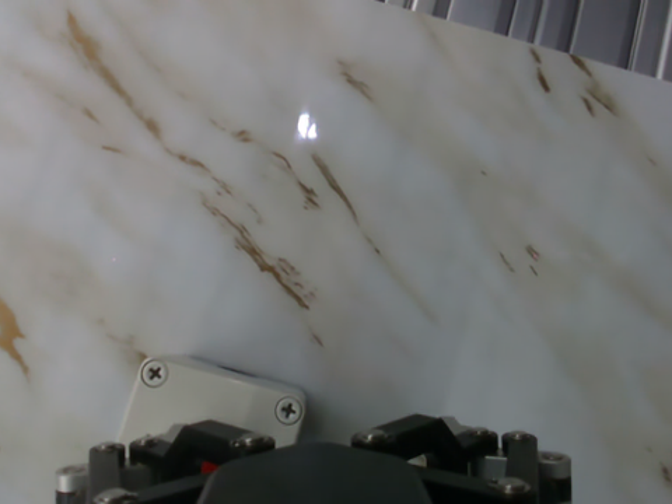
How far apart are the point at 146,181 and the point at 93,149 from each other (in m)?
0.036

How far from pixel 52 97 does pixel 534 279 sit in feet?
0.985

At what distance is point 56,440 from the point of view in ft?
1.117

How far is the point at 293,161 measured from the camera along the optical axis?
372 mm

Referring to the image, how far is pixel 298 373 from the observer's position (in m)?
0.354

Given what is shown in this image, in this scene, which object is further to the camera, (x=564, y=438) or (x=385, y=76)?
(x=385, y=76)

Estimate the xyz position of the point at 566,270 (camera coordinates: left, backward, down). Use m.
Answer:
(-0.134, -0.371, 0.011)

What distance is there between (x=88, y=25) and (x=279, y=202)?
6.16 inches

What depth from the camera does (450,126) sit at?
0.381m

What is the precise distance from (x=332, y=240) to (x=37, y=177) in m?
0.173

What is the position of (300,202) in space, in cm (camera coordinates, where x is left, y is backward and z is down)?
(2.1, -36.8, -2.9)

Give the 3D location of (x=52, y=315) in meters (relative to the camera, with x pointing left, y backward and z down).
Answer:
(0.157, -0.350, 0.035)

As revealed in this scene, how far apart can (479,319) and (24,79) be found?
0.984ft

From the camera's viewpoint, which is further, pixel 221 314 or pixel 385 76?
pixel 385 76

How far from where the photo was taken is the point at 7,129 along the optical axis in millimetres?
364

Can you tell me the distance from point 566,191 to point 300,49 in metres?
0.180

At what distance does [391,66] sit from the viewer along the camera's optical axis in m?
0.385

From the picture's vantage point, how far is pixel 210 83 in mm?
376

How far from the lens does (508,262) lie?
0.370 metres

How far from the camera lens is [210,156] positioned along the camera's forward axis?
369mm
